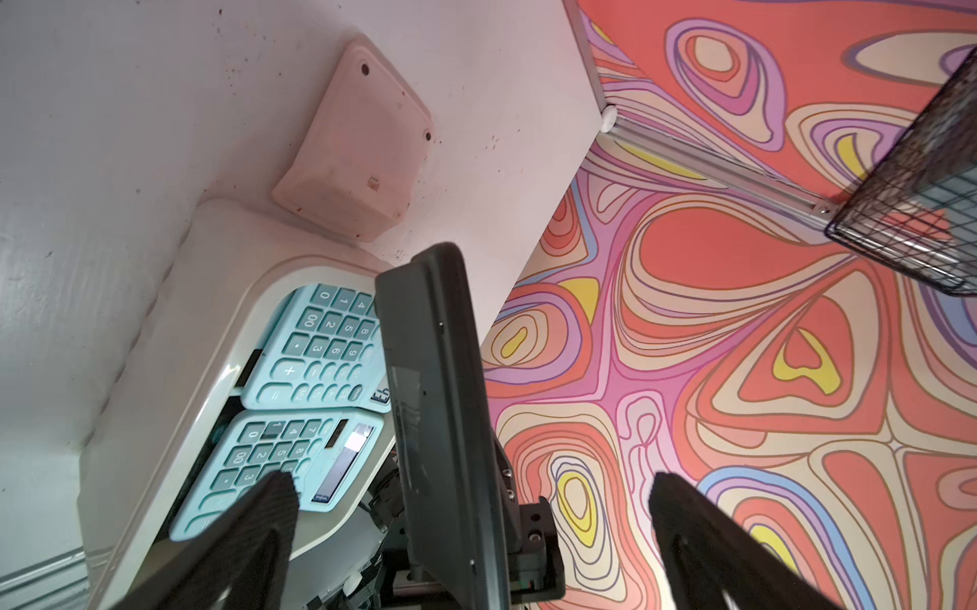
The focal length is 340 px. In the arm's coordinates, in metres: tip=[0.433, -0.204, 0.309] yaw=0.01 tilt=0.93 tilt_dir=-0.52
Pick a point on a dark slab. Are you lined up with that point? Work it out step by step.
Dark slab: at (438, 395)
Going straight down, the gripper lands at: (140, 139)
Offset right in the image ≈ 0.012 m
Offset up in the image ≈ -0.011 m
Image right, in the arm's axes = (cos(yaw), sin(yaw)) = (cos(0.01), sin(0.01)) = (1.000, 0.010)
Image up, in the arm's axes = (-sin(yaw), cos(yaw)) = (-0.010, 1.000)
Move = offset right × image right + offset up × image up = 0.012 × (1.000, 0.010) + (-0.011) × (-0.010, 1.000) = (0.012, -0.011) m
New position = tip + move = (0.433, -0.204) + (0.012, -0.011) = (0.445, -0.215) m
Distance to move = √(0.012² + (-0.011)²) = 0.016 m
Lined up (within 0.02 m)? 0.016 < 0.02, so yes
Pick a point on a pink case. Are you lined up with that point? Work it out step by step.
Pink case: at (354, 142)
Going straight down, the gripper lands at: (140, 139)
Offset right in the image ≈ 0.125 m
Offset up in the image ≈ -0.041 m
Image right, in the arm's axes = (cos(yaw), sin(yaw)) = (cos(0.01), sin(0.01)) = (1.000, 0.010)
Image up, in the arm's axes = (-sin(yaw), cos(yaw)) = (-0.010, 1.000)
Move = offset right × image right + offset up × image up = 0.125 × (1.000, 0.010) + (-0.041) × (-0.010, 1.000) = (0.125, -0.040) m
New position = tip + move = (0.433, -0.204) + (0.125, -0.040) = (0.558, -0.244) m
Distance to move = √(0.125² + (-0.040)²) = 0.131 m
Lined up (within 0.02 m)? 0.131 ≥ 0.02, so no
